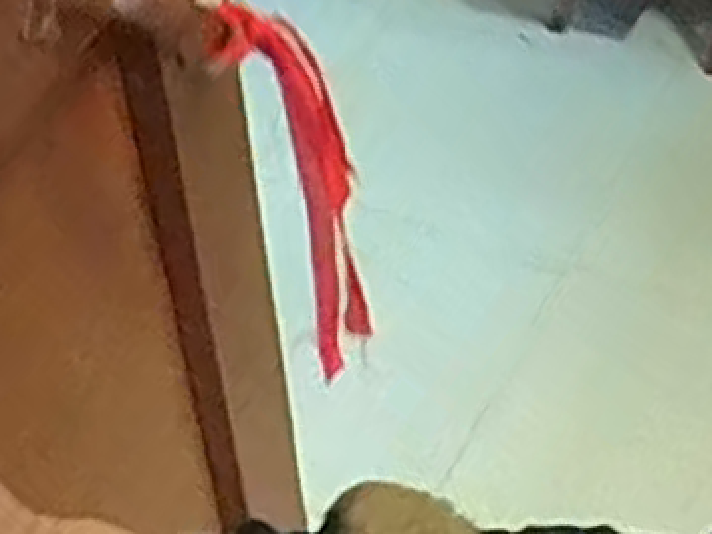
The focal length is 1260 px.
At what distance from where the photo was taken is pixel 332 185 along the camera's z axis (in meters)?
0.557

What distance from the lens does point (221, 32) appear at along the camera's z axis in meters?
0.500

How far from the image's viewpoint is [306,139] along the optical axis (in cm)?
54.5

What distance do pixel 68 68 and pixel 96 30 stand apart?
0.017 metres

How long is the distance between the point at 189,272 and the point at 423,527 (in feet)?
0.926

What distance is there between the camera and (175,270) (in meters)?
0.577

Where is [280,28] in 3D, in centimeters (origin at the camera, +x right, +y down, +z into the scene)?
(-3.1, -9.7, 51.7)

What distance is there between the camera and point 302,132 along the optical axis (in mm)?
541

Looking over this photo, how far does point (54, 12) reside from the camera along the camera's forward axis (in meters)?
0.425

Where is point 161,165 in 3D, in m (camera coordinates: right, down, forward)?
(-0.083, -0.043, 0.544)

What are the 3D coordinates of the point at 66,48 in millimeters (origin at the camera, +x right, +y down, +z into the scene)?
(-98, -74, 433)

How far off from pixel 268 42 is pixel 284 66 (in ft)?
0.047

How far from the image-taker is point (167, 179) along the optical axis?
55.0 cm

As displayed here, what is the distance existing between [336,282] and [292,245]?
0.044 meters

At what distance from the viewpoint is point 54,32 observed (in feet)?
1.405

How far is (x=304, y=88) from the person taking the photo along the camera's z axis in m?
0.527
